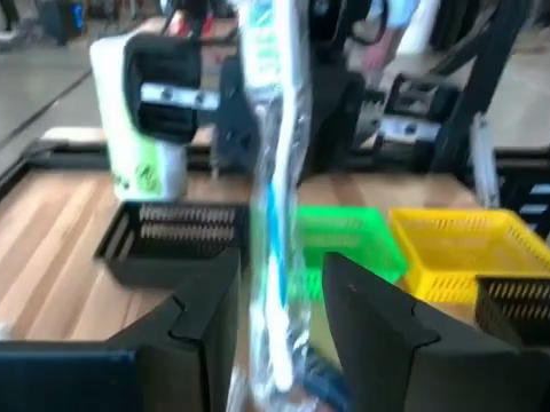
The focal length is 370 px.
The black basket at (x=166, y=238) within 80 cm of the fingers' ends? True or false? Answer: true
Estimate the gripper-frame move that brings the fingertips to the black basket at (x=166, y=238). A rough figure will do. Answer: left by 12 cm; down by 15 cm; forward by 34 cm
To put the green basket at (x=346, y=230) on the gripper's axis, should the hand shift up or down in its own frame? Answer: down
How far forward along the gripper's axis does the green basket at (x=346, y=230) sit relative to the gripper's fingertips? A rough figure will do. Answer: 33 cm
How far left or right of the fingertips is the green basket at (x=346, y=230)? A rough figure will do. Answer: right by 11 cm
